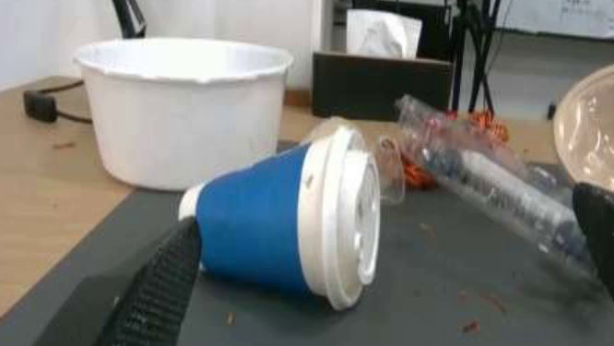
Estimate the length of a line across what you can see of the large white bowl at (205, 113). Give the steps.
Real size ≈ 17.9 cm
Edges: (92, 113), (280, 113)
Size in pixels = 280 − 92 = 188 px
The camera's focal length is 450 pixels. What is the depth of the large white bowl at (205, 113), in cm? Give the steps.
Depth = focal length × real size ÷ size in pixels = 450 × 17.9 ÷ 188 = 42.8 cm
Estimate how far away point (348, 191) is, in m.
0.257
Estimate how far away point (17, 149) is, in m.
0.504
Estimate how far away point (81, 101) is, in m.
0.678
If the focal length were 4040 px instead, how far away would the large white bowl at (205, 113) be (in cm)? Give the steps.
Depth = focal length × real size ÷ size in pixels = 4040 × 17.9 ÷ 188 = 384.7 cm
